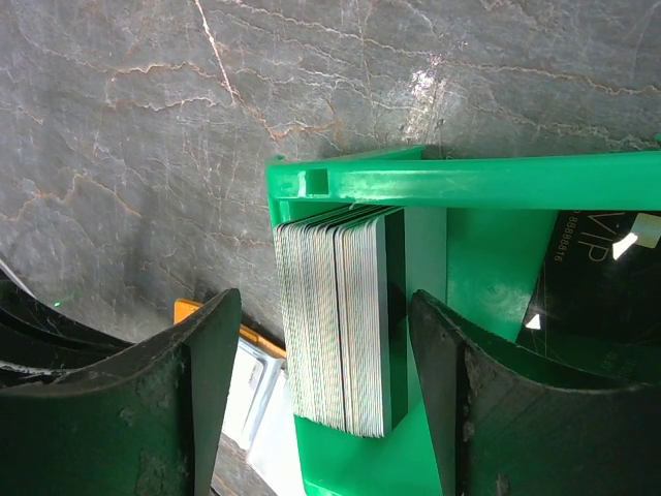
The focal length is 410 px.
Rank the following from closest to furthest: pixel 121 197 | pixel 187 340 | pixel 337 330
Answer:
pixel 187 340, pixel 337 330, pixel 121 197

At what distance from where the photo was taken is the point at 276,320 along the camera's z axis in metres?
0.243

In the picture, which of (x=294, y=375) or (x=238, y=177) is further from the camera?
(x=238, y=177)

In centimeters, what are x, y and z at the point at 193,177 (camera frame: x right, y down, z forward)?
(-8.2, -4.4, 24.4)

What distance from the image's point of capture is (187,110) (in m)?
0.231

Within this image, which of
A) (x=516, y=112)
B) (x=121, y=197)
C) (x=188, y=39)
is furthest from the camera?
(x=121, y=197)

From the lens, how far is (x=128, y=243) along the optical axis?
297 mm

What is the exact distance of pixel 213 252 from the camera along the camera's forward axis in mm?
254

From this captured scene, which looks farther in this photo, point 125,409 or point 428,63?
point 428,63

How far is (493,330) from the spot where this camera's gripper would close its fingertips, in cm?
7.8

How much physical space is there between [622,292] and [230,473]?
29.8 centimetres

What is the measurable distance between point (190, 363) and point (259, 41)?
16.2cm

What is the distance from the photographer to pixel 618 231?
0.463 ft

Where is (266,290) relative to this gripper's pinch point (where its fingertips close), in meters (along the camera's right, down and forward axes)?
(-0.034, 0.007, 0.090)

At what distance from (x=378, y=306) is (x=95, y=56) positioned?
257 mm

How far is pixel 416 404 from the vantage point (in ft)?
0.523

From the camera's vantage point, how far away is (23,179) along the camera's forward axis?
0.351 meters

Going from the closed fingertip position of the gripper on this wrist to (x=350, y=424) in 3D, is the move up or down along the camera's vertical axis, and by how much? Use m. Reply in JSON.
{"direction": "down", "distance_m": 0.041}

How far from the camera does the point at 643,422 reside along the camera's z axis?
0.143 ft

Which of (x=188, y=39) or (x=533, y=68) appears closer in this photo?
(x=533, y=68)

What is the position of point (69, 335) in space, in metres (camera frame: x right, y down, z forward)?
(-0.157, 0.052, 0.243)

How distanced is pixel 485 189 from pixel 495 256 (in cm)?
8.6

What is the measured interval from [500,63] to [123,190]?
0.816 ft

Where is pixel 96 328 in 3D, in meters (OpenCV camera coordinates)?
(-0.208, 0.070, 0.359)

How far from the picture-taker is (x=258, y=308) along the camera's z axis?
247 mm

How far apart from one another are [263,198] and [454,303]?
0.113 metres

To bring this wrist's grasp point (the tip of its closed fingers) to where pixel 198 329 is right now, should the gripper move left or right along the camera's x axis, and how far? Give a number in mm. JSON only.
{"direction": "left", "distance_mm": 31}
